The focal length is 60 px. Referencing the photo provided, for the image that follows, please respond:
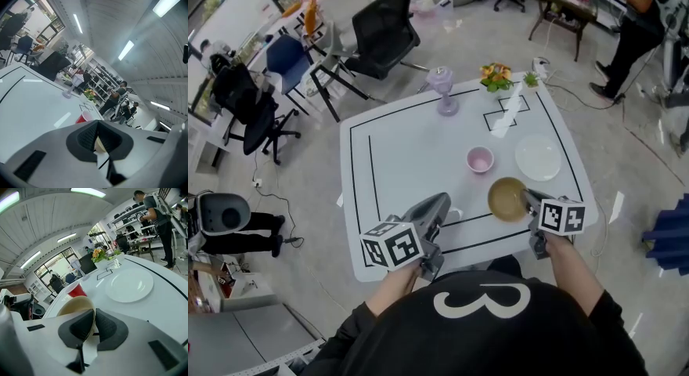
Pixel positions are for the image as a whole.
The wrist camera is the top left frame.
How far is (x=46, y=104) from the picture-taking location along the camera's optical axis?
8.27 inches

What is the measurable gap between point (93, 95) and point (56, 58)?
835 millimetres

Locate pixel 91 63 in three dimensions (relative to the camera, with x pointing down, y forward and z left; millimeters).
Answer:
(-2542, 4206, 185)

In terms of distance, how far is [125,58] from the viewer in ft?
7.01

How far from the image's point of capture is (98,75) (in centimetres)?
325.5

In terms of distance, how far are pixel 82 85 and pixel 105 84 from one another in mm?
1459

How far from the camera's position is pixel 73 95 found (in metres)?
0.47

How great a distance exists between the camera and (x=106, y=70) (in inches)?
128.85

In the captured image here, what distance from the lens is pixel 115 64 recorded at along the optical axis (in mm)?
3249

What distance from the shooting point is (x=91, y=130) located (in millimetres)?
83

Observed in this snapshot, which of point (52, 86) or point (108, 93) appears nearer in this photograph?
point (52, 86)

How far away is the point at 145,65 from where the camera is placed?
4.986 feet

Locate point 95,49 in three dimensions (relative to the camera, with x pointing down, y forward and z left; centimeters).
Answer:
(-316.8, 331.7, -8.2)

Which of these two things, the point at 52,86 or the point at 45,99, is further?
the point at 52,86

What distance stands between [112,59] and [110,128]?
3.80m

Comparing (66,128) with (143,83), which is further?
(143,83)

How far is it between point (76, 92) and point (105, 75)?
2.02m
